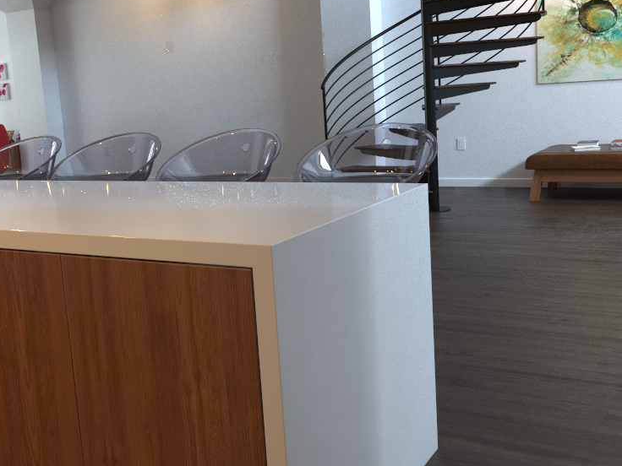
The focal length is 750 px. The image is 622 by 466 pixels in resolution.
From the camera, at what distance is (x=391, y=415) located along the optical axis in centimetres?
210

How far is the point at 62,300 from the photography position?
72.8 inches

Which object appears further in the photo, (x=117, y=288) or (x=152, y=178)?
(x=152, y=178)

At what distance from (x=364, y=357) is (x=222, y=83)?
7.98 metres

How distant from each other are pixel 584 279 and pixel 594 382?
1526 millimetres

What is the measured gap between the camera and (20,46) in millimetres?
10701

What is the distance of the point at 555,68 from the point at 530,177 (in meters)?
1.13

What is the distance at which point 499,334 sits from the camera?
347cm

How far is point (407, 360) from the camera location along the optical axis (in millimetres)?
2188

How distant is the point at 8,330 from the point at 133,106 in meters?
8.71

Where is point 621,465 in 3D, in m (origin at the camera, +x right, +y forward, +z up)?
(0.92, 2.28, -0.69)

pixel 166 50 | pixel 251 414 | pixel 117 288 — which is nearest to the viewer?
pixel 251 414

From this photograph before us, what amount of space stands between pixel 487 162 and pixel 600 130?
1.17m

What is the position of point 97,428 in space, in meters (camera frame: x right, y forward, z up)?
(-0.53, 1.88, -0.49)

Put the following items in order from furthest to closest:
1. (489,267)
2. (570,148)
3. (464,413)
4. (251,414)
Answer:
1. (570,148)
2. (489,267)
3. (464,413)
4. (251,414)

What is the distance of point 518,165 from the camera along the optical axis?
7.89 m

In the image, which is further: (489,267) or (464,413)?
(489,267)

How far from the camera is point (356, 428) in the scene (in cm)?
190

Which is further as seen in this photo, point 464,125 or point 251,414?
point 464,125

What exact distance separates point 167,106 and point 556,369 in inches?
310

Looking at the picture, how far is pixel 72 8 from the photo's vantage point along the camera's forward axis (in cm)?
1047

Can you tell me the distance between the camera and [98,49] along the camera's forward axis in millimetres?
10389

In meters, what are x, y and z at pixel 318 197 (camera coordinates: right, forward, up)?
(0.02, 2.12, 0.10)
